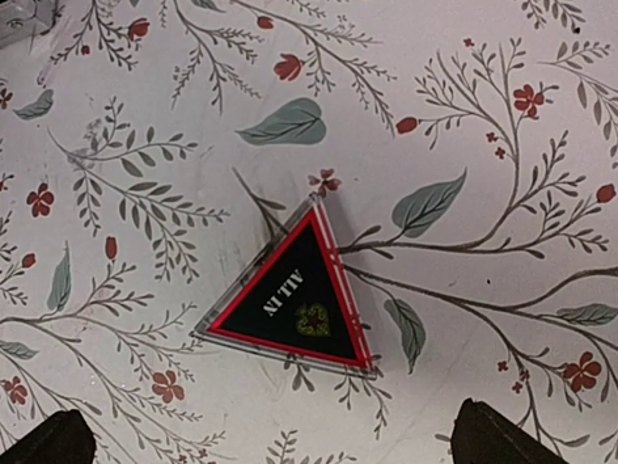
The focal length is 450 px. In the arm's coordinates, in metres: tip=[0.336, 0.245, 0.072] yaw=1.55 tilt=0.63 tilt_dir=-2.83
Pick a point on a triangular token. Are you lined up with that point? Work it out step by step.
Triangular token: at (290, 304)
Spot straight below the gripper: (311, 377)
Gap right in the picture ≈ -0.006 m
Gap up in the picture ≈ 0.028 m
Picture right, in the arm's axes = (cos(yaw), sin(yaw)) = (cos(1.55), sin(1.55)) = (0.021, 1.000)
Picture up, in the arm's axes = (-sin(yaw), cos(yaw)) = (-1.000, 0.021)
Move = gap right × picture right + gap up × picture up = -0.006 × (0.021, 1.000) + 0.028 × (-1.000, 0.021) = (-0.028, -0.005) m
New position = tip + move = (0.336, 0.245) + (-0.028, -0.005) = (0.308, 0.240) m
Length of the move = √((-0.028)² + (-0.005)²) = 0.028 m
Lined up (within 0.02 m)? 0.028 ≥ 0.02, so no
